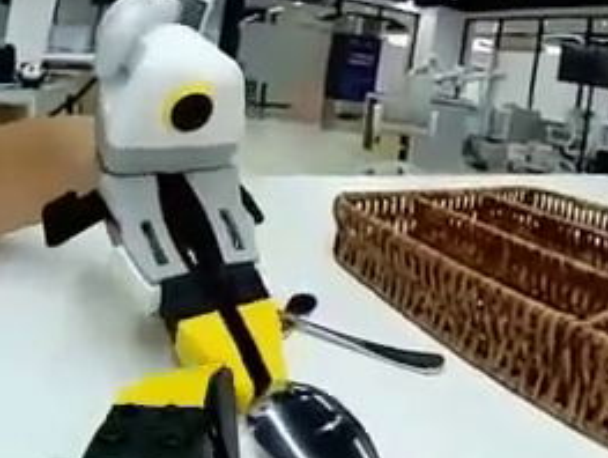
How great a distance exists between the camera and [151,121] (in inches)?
8.78

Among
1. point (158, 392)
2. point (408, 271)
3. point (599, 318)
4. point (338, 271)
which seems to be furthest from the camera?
point (338, 271)

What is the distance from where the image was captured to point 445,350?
28.1 centimetres

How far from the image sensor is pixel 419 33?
5.210m

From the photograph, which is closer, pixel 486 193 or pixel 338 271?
pixel 338 271

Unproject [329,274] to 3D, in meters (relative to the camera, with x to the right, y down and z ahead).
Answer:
(0.019, 0.036, 0.392)

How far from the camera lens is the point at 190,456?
8.4 cm

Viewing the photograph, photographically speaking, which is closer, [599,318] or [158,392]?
[158,392]

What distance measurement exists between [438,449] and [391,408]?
38mm

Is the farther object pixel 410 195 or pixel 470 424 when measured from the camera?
pixel 410 195

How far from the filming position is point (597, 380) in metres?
0.179

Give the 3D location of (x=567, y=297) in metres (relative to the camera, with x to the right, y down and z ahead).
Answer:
(0.166, 0.049, 0.281)

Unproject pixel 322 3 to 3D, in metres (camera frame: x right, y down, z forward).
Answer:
(0.084, -2.684, 5.522)

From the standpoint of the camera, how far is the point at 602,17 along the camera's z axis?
166.58 inches

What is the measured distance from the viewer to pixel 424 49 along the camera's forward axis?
17.115ft

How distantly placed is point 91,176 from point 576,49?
4.389 meters

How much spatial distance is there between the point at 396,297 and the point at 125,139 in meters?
0.201

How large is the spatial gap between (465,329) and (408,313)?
2.27 inches

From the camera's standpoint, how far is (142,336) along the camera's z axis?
284mm

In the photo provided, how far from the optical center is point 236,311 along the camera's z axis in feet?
0.740

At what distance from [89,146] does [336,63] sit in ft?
18.246

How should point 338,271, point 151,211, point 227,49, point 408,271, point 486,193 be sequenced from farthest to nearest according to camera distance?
point 227,49
point 486,193
point 338,271
point 408,271
point 151,211

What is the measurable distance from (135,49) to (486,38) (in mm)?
5614
